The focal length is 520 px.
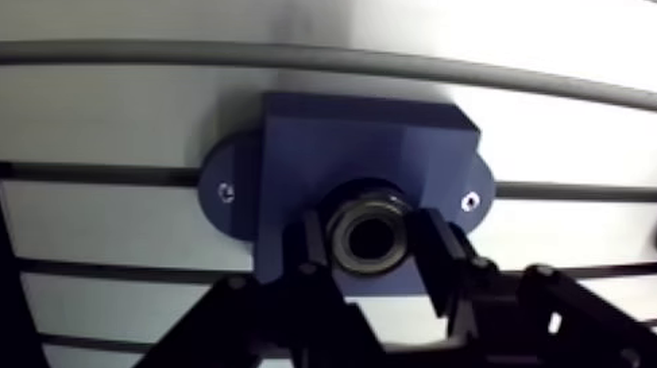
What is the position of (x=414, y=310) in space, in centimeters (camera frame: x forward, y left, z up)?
(25.0, -4.3, -6.3)

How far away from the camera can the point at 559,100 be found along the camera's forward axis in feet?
0.662

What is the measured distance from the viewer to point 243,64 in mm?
182

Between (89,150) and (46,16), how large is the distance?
0.180 feet

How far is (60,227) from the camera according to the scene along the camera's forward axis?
19.9 centimetres

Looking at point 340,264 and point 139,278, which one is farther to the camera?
point 139,278

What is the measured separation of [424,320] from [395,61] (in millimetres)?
133

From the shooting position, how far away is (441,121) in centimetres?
17.8

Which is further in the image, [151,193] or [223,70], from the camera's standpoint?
[151,193]

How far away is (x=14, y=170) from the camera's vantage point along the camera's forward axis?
0.190m

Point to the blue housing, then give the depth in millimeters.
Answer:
(366, 147), 173 millimeters

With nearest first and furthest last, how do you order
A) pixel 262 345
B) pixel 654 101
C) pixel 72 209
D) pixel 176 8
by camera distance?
pixel 262 345, pixel 176 8, pixel 72 209, pixel 654 101

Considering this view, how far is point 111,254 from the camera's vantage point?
8.22 inches

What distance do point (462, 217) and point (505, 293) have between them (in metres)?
0.091

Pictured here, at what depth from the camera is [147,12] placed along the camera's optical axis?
0.162 metres

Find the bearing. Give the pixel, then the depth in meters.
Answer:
(366, 223), 0.181 meters

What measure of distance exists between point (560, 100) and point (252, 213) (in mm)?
136

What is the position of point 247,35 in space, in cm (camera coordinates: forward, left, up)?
(17.2, 2.7, 5.1)

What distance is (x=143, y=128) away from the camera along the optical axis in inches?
7.22
